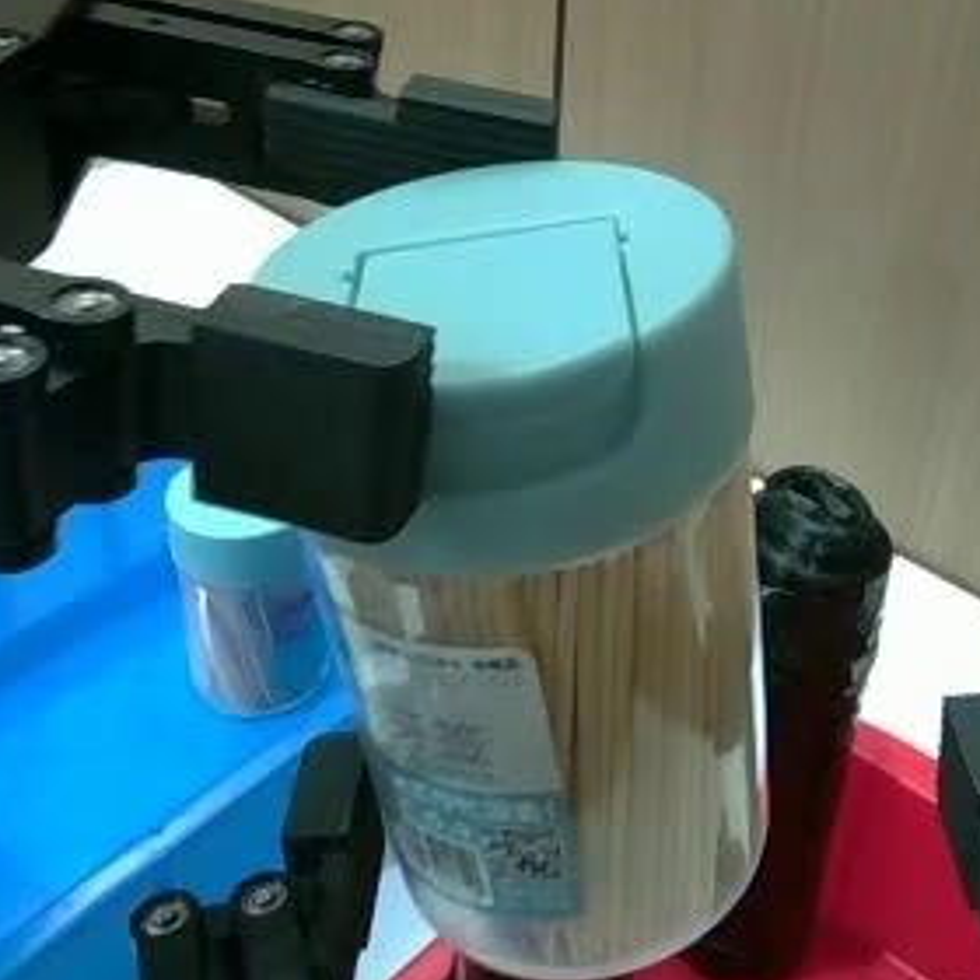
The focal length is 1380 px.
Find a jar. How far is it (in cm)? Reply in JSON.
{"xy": [551, 635], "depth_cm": 13.1}
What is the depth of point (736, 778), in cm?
15.7
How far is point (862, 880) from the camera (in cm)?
40.7
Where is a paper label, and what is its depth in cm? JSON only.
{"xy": [481, 820], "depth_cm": 14.4}
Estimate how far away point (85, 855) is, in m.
0.422
